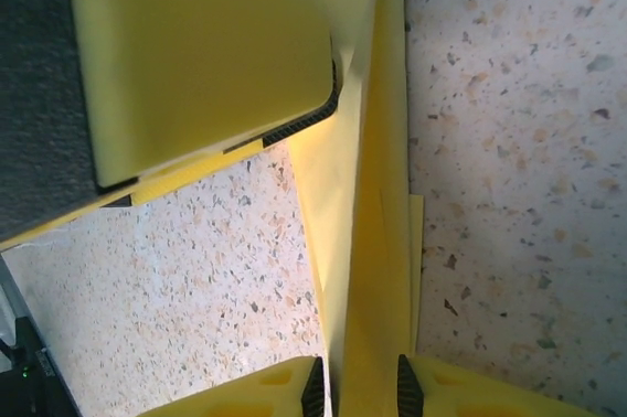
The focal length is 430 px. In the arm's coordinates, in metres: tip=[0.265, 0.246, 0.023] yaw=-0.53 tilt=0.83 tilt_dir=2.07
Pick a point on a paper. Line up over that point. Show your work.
Paper: pixel (375, 246)
Spot straight below the gripper: (381, 367)
Error right in the picture ≈ -0.003 m
Error up in the picture ≈ 0.027 m
Picture right, in the arm's axes = (cos(yaw), sin(yaw)) = (cos(-0.53), sin(-0.53)) = (0.863, -0.506)
Picture up, in the arm's axes = (-sin(yaw), cos(yaw)) = (0.506, 0.863)
Move = error right * picture right + error up * picture up = -0.003 * (0.863, -0.506) + 0.027 * (0.506, 0.863) = (0.011, 0.025) m
Target = tip + move = (0.265, 0.246) + (0.011, 0.025) = (0.276, 0.271) m
Distance to move = sqrt(0.011^2 + 0.025^2) = 0.027 m
Lined up before the move (within 0.02 m)? 0.027 >= 0.02, so no
